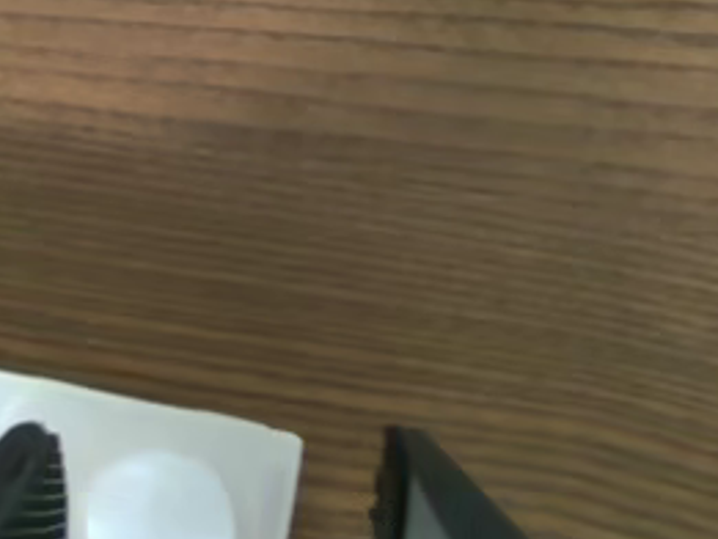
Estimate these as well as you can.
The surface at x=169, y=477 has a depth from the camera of 19cm.
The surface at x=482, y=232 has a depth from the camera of 22cm.
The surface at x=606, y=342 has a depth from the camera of 22cm.
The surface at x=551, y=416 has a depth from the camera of 21cm.
